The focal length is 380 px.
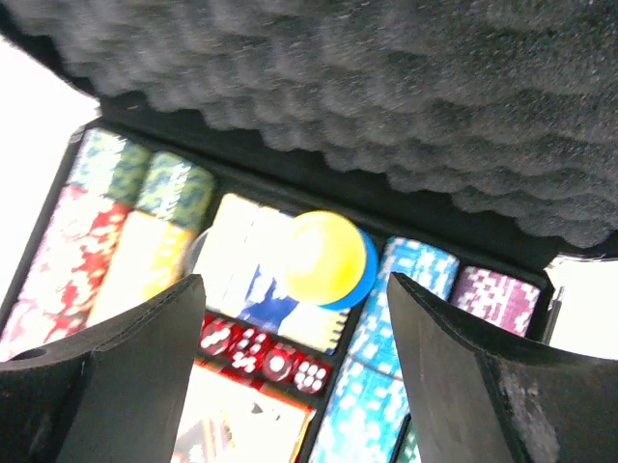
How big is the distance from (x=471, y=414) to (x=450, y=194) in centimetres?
13.9

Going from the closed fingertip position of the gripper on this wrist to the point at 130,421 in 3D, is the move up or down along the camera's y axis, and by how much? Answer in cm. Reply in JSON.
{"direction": "down", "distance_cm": 2.4}

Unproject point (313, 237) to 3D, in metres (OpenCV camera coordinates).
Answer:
(0.001, 0.002, 0.202)

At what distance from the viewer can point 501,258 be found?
7.74 inches

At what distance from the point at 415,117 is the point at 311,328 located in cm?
12.8

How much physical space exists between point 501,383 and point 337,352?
156 mm

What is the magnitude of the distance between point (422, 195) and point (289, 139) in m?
0.075

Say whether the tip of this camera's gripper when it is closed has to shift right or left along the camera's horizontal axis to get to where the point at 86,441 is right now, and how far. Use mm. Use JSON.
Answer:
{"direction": "left", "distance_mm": 37}

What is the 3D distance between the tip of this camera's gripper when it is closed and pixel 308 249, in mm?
54

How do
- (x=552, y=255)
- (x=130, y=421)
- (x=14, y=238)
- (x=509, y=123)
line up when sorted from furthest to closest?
(x=14, y=238)
(x=552, y=255)
(x=509, y=123)
(x=130, y=421)

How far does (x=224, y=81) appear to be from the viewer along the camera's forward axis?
15.7 centimetres

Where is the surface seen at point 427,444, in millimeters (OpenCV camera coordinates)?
(32, 58, 103)

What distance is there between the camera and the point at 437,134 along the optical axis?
0.134 meters

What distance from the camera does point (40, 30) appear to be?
0.171 m

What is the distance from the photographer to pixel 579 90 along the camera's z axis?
0.092m

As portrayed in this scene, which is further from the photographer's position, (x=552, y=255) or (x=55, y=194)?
(x=55, y=194)

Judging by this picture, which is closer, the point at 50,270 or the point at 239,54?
the point at 239,54

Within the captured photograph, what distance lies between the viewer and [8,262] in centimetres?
26.0

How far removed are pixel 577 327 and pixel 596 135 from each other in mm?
139

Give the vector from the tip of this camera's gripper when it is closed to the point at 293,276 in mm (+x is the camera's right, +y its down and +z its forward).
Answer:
(-4, 3, 54)

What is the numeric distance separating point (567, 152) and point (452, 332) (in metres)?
0.080

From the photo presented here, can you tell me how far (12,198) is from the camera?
10.45 inches

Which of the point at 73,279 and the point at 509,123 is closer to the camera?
the point at 509,123

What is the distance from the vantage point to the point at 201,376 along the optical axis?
21.2 cm

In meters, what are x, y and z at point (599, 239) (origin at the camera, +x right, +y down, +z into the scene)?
(0.130, 0.003, 0.169)

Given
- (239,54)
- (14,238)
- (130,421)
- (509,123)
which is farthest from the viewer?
(14,238)

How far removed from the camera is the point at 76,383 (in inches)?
2.67
